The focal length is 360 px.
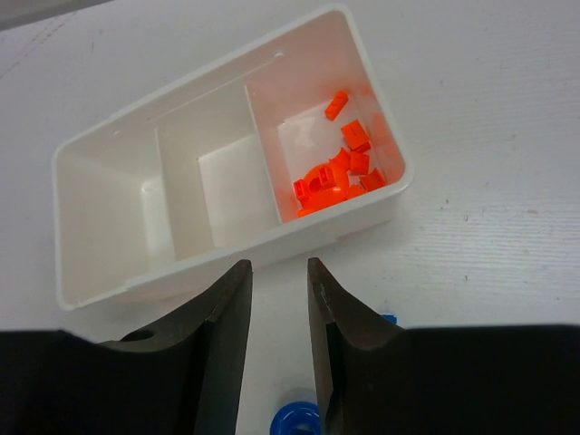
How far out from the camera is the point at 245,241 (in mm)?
220

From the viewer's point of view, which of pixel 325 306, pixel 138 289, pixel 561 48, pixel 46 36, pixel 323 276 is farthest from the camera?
pixel 46 36

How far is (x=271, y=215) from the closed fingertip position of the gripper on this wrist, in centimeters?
17.0

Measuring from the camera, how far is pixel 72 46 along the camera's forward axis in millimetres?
480

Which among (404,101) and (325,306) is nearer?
(325,306)

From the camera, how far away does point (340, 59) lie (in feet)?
0.897

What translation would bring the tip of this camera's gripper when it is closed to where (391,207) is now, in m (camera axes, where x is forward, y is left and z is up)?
(0.096, -0.073, 0.028)

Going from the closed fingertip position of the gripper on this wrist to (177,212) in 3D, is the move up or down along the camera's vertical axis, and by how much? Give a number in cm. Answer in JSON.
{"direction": "up", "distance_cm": 2.5}

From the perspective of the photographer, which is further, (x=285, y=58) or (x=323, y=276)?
(x=285, y=58)

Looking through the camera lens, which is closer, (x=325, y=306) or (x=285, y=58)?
(x=325, y=306)

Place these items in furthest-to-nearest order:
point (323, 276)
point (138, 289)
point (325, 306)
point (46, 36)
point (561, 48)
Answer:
point (46, 36) → point (561, 48) → point (138, 289) → point (323, 276) → point (325, 306)

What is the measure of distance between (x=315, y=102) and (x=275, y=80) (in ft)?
0.169

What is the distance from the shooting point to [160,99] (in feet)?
0.897

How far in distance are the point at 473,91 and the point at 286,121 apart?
0.520 ft

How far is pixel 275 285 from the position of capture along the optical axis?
305 mm

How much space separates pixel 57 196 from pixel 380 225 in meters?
0.261

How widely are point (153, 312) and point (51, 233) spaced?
0.582ft

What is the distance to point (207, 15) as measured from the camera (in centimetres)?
40.7

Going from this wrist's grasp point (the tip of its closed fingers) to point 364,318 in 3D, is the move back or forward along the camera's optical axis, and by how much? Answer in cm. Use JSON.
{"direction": "back", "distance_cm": 6.5}

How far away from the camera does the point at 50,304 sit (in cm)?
38.5

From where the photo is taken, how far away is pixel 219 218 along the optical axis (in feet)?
1.094

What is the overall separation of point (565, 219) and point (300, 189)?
189mm

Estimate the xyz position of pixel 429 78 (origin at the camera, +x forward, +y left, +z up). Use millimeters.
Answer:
(302, -117, 120)

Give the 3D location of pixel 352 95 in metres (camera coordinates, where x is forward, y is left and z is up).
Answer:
(0.314, -0.054, 0.109)

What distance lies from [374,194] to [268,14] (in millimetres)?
279

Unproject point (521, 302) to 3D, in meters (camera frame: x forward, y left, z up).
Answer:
(0.244, -0.158, -0.056)

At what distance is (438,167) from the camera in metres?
0.283
